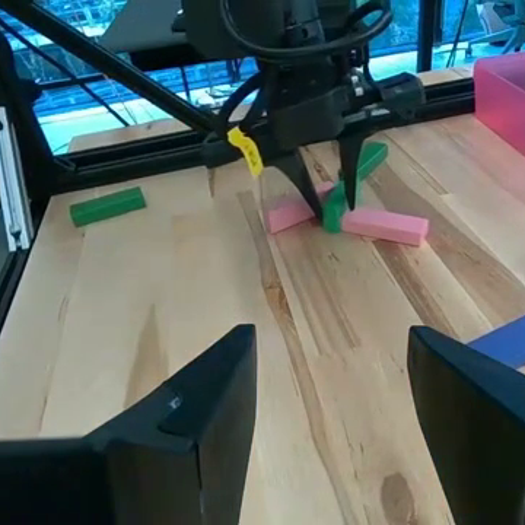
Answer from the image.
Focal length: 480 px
**In the camera's view, would moving the gripper a little to the right bring it sideways nearer to the pink block at pixel 382,225?**
yes

**In a mirrored copy of this image, which would be further left, the pink block at pixel 382,225 or the blue block at pixel 518,343?**
the blue block

